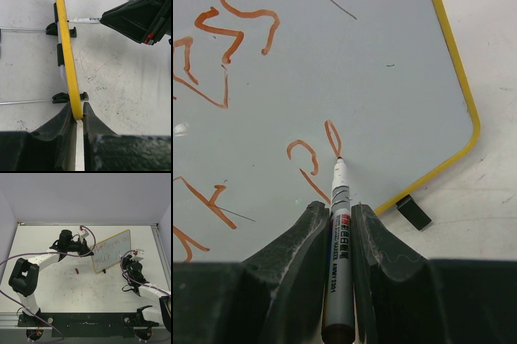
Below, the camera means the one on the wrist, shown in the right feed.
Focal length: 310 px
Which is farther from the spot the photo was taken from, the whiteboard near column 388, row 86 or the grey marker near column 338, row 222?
The more distant is the whiteboard.
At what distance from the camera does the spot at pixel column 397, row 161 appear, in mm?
The depth is 216 millimetres.
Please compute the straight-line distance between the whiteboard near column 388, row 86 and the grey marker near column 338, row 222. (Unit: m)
Close to 0.100 metres.
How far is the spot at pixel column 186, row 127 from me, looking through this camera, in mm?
168 millimetres from the camera.
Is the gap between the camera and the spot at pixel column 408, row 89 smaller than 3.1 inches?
no
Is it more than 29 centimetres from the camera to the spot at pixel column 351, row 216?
no
